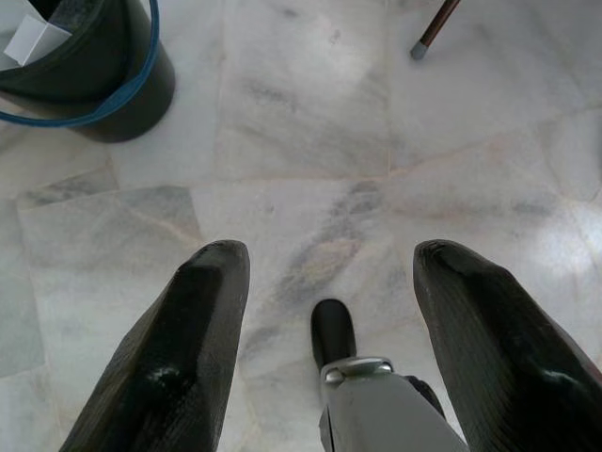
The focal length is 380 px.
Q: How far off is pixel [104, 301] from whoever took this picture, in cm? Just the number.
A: 68
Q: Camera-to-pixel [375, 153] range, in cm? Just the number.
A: 69
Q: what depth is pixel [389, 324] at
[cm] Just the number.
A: 65
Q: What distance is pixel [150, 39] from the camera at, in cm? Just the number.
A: 57
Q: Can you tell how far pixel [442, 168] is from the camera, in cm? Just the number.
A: 68
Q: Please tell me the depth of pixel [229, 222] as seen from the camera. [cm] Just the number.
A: 68
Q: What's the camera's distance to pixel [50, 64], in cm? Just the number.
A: 47
